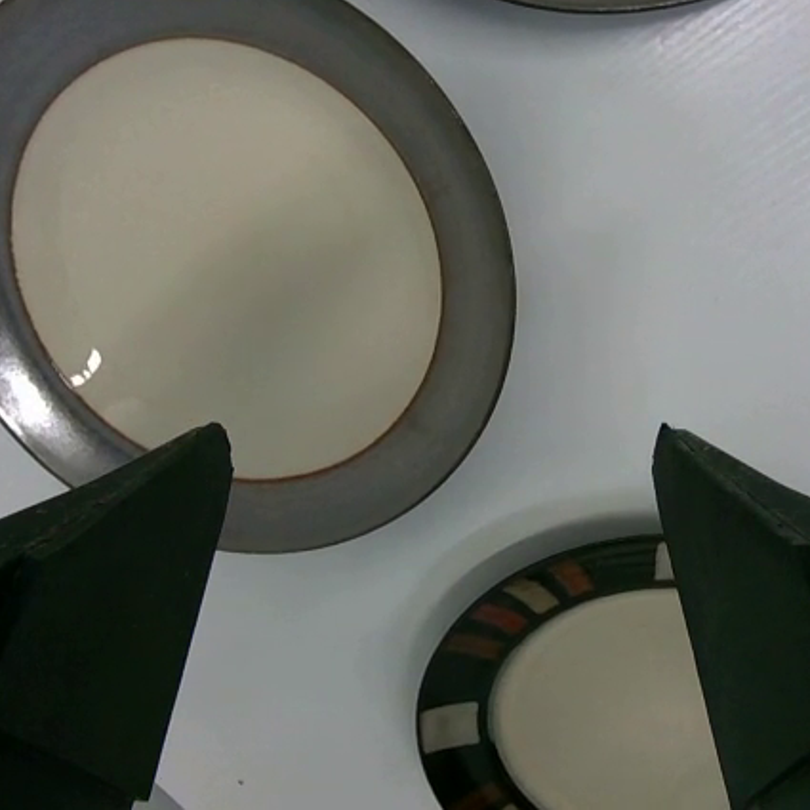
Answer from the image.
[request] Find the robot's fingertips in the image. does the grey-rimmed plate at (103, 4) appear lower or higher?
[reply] Higher.
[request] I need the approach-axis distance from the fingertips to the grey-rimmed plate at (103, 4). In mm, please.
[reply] 161 millimetres.
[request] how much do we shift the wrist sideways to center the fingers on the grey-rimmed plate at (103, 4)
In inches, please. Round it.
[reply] Left by 4 inches.
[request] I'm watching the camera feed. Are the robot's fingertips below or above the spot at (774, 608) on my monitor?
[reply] Above.
